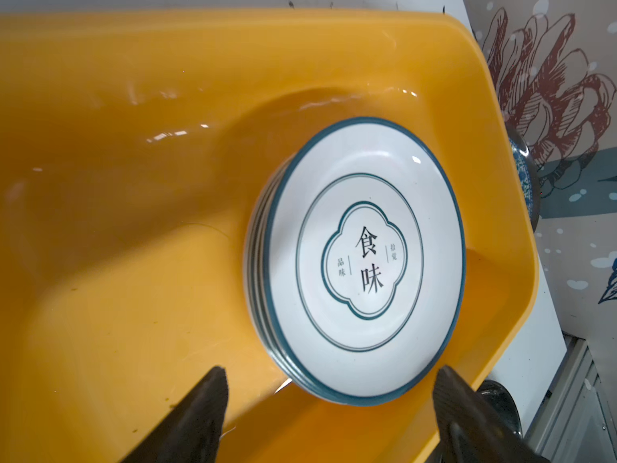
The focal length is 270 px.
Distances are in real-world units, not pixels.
The distance from the point at <177, 61> to the point at <115, 129> is 51 mm.
Of the point at <115, 129> and the point at <177, 61>, the one with the larger depth is the point at <115, 129>.
The distance of the point at <156, 136> from the point at <559, 291> is about 615 mm.
In this image, the depth of the point at <76, 134> is roughly 139 mm.
The Euclidean distance from the point at <76, 134> to the point at <314, 353> measures 161 mm.
